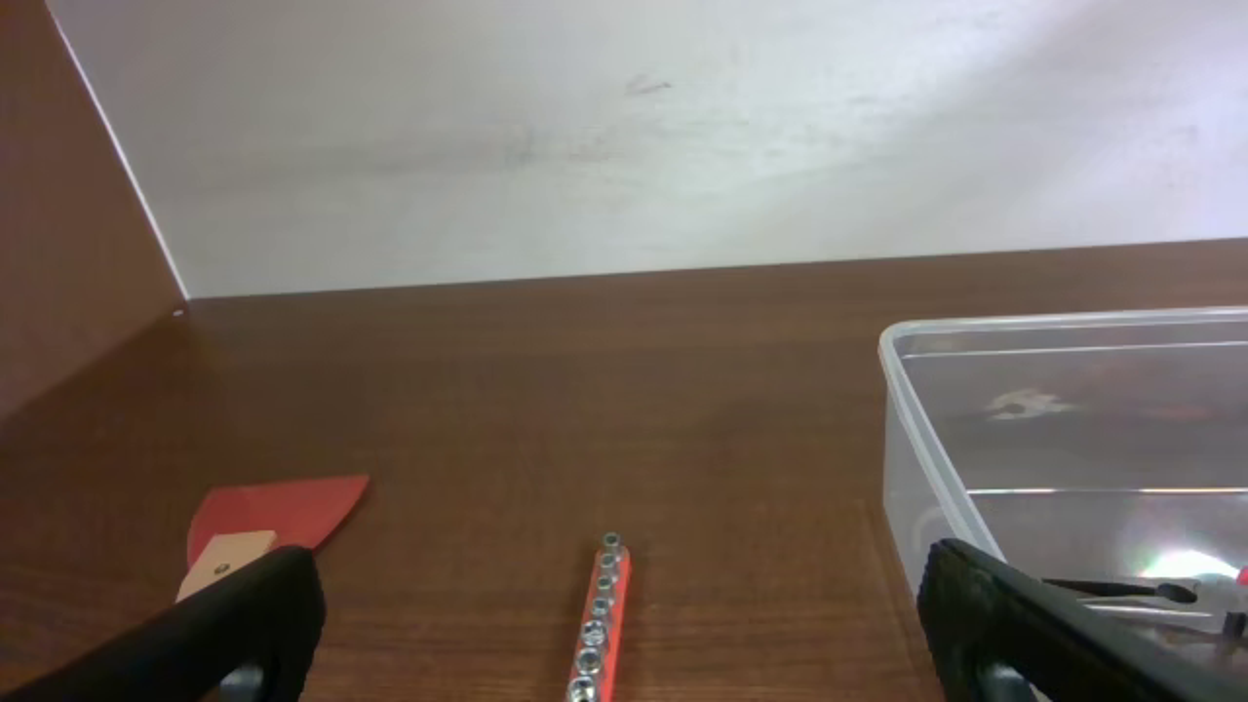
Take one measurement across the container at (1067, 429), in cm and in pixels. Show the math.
Physical size ≈ 11.8 cm
Edges: (1061, 317), (1073, 578)
Size in pixels = √((1073 - 1061)² + (578 - 317)²) = 261 px
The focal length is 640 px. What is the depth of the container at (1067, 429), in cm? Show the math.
Depth = focal length × physical size / size in pixels = 640 × 11.8 / 261 = 28.9 cm
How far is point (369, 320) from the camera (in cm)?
59.7
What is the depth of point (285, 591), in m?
0.086
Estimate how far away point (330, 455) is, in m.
0.414
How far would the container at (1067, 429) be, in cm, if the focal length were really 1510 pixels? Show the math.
Depth = focal length × physical size / size in pixels = 1510 × 11.8 / 261 = 68.3 cm
